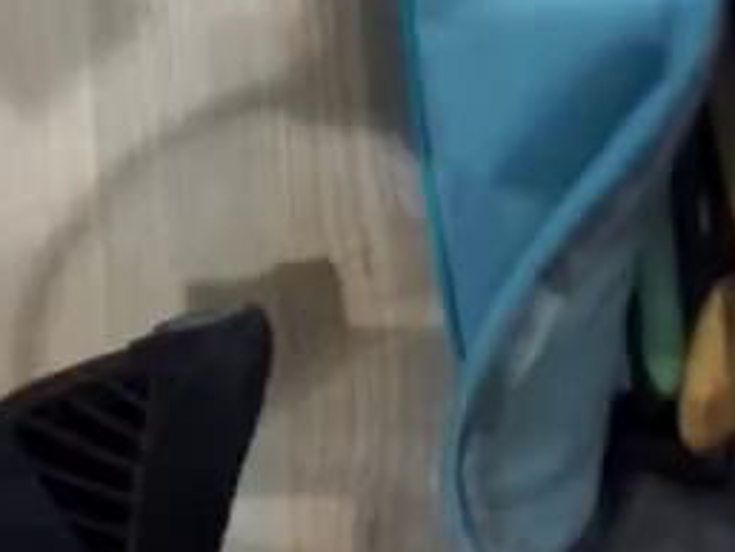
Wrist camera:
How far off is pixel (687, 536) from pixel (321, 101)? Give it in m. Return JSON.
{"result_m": 0.138}
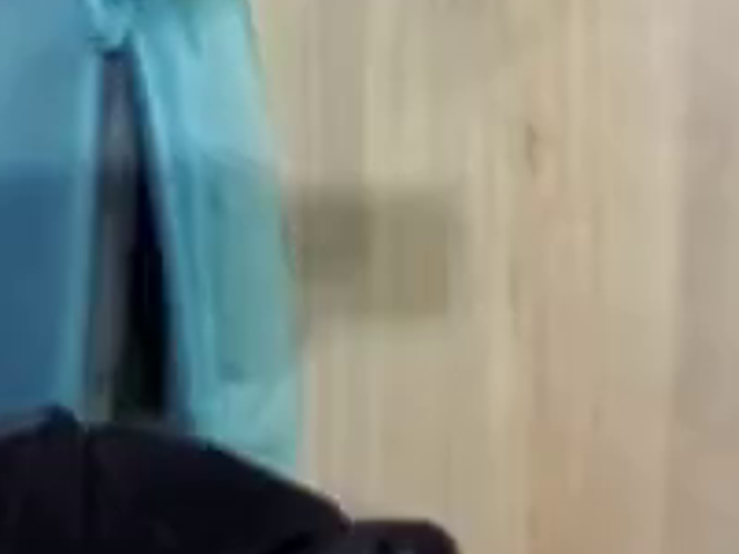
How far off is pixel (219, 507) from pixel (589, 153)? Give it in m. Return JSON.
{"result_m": 0.190}
